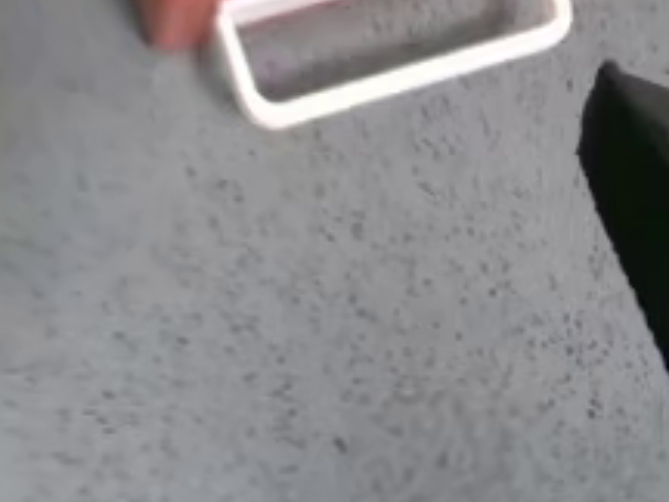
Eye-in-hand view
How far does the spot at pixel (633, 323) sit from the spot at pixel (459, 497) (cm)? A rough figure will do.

11

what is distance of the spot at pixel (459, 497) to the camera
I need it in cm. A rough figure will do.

46

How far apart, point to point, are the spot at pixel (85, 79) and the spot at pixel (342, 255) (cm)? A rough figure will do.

14

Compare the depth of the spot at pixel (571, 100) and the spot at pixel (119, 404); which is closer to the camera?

spot at pixel (119, 404)

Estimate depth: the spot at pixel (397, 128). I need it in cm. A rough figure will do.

47

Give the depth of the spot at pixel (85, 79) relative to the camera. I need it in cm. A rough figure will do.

43

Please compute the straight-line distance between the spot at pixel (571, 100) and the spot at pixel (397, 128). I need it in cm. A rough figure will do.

8

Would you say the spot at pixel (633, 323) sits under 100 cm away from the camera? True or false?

true

